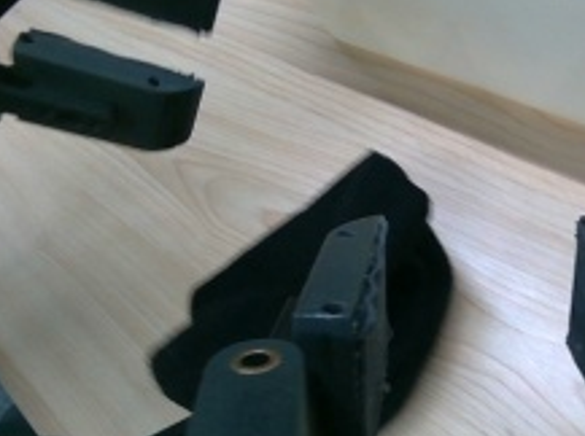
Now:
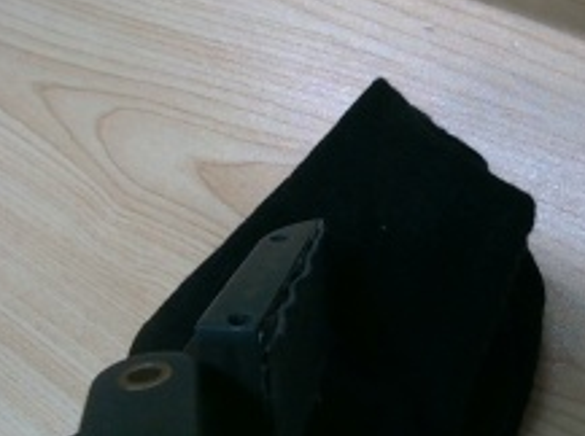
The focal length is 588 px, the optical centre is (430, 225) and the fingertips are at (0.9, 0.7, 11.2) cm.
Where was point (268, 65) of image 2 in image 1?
[318, 157]
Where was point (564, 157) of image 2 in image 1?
[486, 220]
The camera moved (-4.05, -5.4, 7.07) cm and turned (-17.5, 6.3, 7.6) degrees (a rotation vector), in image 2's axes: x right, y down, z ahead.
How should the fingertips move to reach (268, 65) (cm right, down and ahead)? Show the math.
In image 1: (318, 157)
Lens distortion: small
With the camera's turn undone = (318, 157) rotated by (17.5, -6.3, -7.6) degrees = (214, -20)
Shift in y = -20 - 65 = -85 px
Pixels from centre = -20 - 225 = -245 px
Depth = (focal length * move down - pixels from centre * move ahead) / shift = (588 * (-5.4) - (-245) * 7.07) / (-85) = (-3175.2 - (-1732.15)) / (-85) = -1443.05 / (-85) = 17.0 cm
Right of the camera = (x - centre x) * depth / focal length = (268 - 430) * 17.0 / 588 = -4.7 cm
Down from the camera = (y - centre y) * depth / focal length = (65 - 225) * 17.0 / 588 = -4.6 cm
From the fingertips = (right, down, depth) - fingertips = (-4.7, -4.6, 17.0) - (0.9, 0.7, 11.2) = (-5.6, -5.3, 5.8) cm
If I closed now, would that point be between the fingertips? no
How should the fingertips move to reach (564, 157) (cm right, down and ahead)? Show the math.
In image 1: (486, 220)
Lens distortion: small
With the camera's turn undone = (486, 220) rotated by (17.5, -6.3, -7.6) degrees = (408, 31)
Shift in x = 408 - 564 = -156 px
Pixels from centre = 408 - 430 = -22 px
Depth = (focal length * move right - pixels from centre * move ahead) / shift = (588 * (-4.05) - (-22) * 7.07) / (-156) = (-2381.4 - (-155.54)) / (-156) = -2225.86 / (-156) = 14.3 cm
Right of the camera = (x - centre x) * depth / focal length = (564 - 430) * 14.3 / 588 = 3.3 cm
Down from the camera = (y - centre y) * depth / focal length = (157 - 225) * 14.3 / 588 = -1.7 cm
From the fingertips = (right, down, depth) - fingertips = (3.3, -1.7, 14.3) - (0.9, 0.7, 11.2) = (2.4, -2.4, 3.1) cm
If I closed now, would that point be between the fingertips? no
